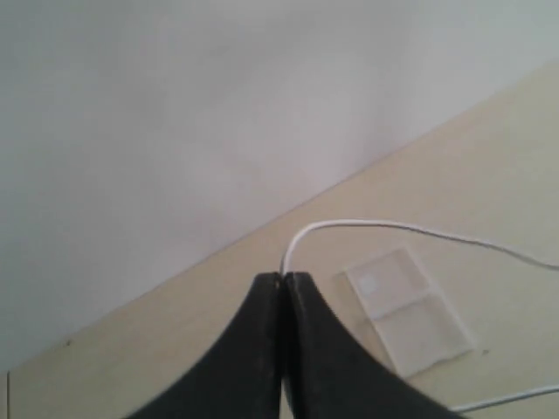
- Please report the distance between the lens and the spot at pixel (516,93). Answer in centimetres.
- 86.6 centimeters
- Estimate depth: the spot at pixel (453,309). Answer in centimetres.
- 61.2 centimeters
- Camera-to-spot at pixel (431,161) range, in centimetres?
- 80.8 centimeters
- What's the distance to the spot at pixel (426,73) from the camera position, in centimetres?
- 75.3 centimeters
- What distance separates the spot at pixel (364,245) from the camera, in centimetres?
- 72.2 centimeters
